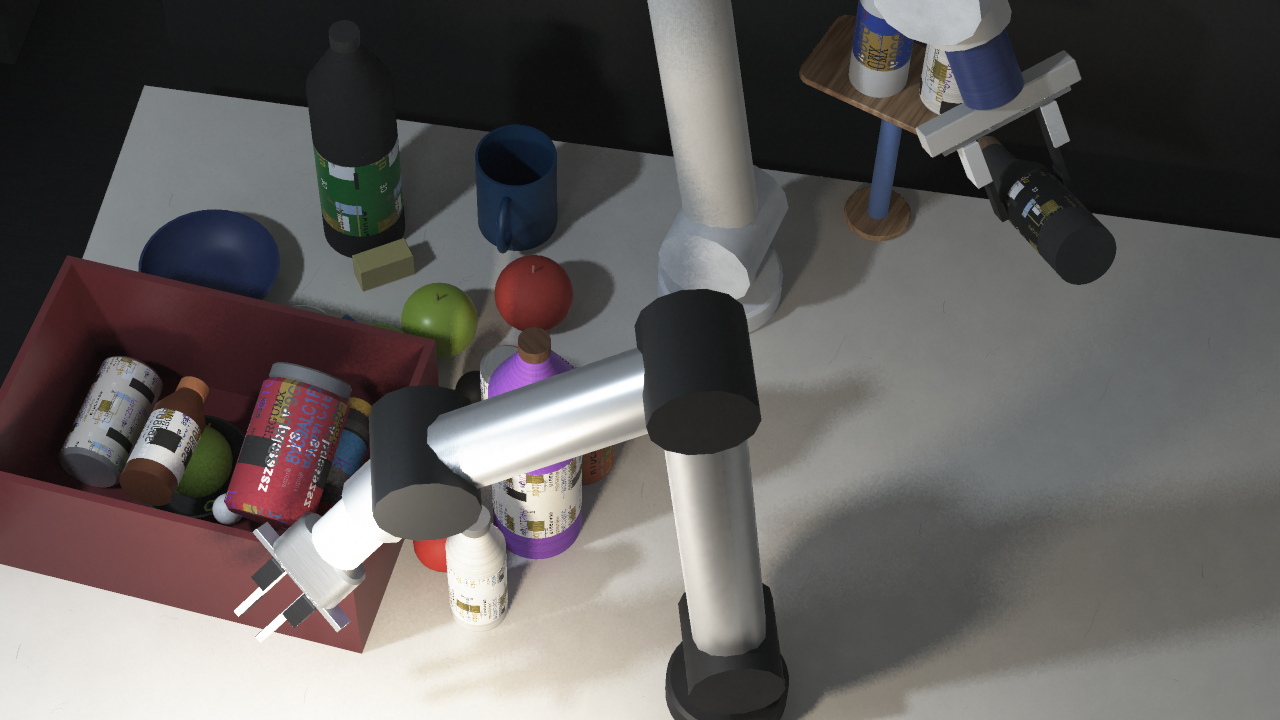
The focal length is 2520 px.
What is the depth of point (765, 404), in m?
2.605
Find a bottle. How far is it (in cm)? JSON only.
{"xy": [355, 144], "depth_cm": 254.6}
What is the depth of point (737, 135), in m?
2.460
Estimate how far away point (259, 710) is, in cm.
238.9
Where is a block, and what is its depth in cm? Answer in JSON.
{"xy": [383, 264], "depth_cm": 265.6}
